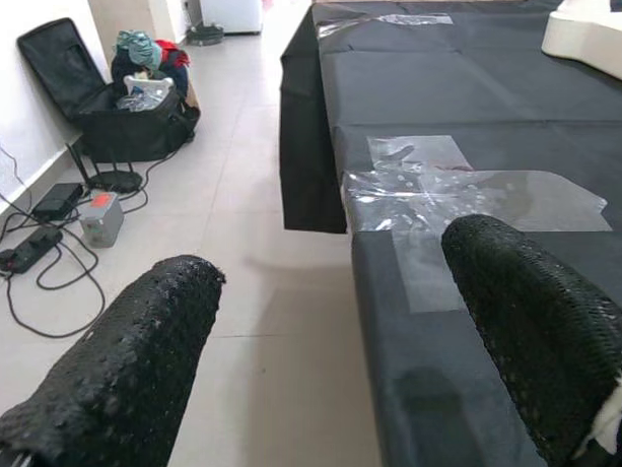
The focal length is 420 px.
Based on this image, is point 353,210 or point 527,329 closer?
point 527,329

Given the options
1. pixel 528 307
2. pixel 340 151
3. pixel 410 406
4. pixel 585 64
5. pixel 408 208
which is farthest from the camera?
pixel 585 64

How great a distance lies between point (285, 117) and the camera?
88.3 cm

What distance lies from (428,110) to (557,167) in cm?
11.6

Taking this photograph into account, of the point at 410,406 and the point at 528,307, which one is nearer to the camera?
the point at 528,307

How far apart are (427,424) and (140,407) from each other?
92 mm

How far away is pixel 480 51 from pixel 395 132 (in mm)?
252

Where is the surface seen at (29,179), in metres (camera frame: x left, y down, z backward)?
(1.009, -0.195, -1.501)

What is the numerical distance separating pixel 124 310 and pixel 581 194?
24.0cm

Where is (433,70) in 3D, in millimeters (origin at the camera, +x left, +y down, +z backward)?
(-124, -164, -416)

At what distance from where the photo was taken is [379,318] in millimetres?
161

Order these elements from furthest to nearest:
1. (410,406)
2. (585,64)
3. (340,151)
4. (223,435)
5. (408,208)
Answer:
(223,435)
(585,64)
(340,151)
(408,208)
(410,406)

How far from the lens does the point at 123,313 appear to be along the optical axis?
0.235 feet

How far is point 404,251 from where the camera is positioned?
0.191 m

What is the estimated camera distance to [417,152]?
27.3cm

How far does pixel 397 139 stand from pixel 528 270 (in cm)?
23.1

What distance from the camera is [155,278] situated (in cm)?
7.9

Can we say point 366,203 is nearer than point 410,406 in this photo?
No

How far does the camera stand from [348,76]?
16.37 inches

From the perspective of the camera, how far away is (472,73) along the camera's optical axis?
408 millimetres

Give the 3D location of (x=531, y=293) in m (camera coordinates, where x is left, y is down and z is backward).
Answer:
(-0.039, 0.011, -0.073)

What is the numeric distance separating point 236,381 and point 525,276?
94.0cm

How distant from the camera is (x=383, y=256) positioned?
190 millimetres
